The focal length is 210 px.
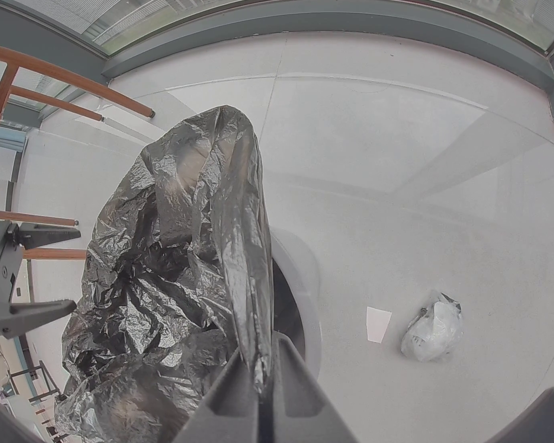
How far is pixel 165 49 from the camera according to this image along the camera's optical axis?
456 mm

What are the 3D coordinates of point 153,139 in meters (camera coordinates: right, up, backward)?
(-0.323, 0.221, -0.481)

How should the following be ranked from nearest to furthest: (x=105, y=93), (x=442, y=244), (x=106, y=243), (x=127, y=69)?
(x=106, y=243) → (x=442, y=244) → (x=105, y=93) → (x=127, y=69)

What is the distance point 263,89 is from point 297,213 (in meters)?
0.264

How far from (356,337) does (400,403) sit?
0.174 meters

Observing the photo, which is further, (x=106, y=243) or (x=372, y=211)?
(x=372, y=211)

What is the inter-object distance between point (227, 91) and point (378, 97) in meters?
0.307

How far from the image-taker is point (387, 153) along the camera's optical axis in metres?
0.311

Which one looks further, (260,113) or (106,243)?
(260,113)

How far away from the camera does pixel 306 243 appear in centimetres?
34.6

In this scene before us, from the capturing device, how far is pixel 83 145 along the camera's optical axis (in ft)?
2.083

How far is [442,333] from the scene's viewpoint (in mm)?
232

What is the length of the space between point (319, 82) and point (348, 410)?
2.044 feet

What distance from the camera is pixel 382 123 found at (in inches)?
12.40

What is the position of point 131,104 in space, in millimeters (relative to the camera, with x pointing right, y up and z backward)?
(-366, 303, -420)

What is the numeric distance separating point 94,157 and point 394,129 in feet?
2.958

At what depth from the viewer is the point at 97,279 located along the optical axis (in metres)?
0.143

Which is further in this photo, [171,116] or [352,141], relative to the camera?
[171,116]

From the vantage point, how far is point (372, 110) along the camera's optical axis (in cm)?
32.0

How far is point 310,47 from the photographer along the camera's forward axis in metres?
0.358

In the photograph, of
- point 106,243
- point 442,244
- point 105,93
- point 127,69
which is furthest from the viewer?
point 127,69

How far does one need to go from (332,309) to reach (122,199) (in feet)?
1.074

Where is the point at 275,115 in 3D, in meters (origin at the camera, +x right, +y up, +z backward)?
(-0.002, 0.200, -0.374)
